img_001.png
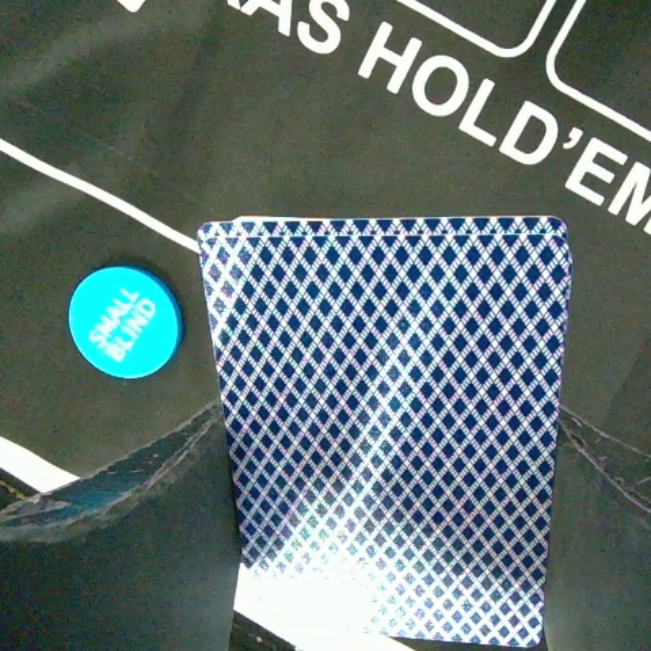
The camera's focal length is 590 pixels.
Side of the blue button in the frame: left.
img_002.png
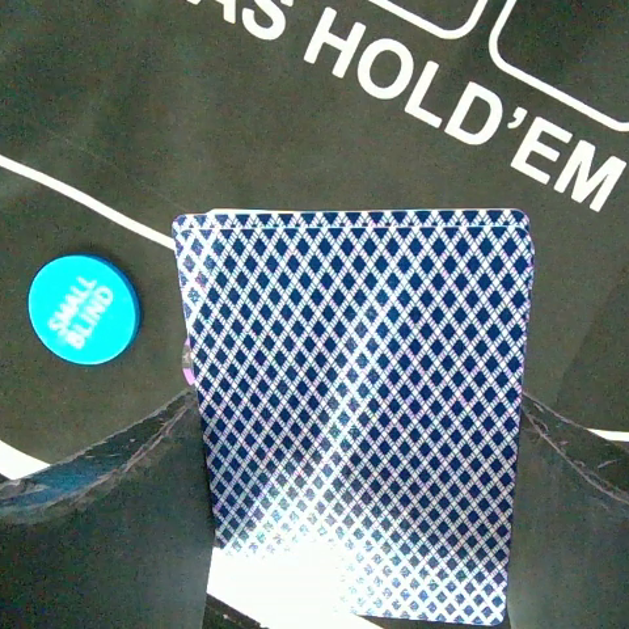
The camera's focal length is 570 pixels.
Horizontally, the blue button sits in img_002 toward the left.
